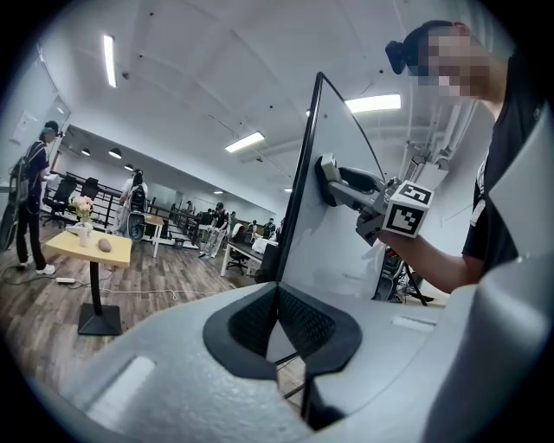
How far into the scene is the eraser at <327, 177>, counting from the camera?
around 27 cm
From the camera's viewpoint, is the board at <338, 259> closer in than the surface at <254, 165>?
yes
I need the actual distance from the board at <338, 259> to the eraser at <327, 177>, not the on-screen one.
around 27 cm
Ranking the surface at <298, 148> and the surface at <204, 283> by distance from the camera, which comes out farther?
the surface at <298, 148>
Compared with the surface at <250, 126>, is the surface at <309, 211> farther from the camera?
no
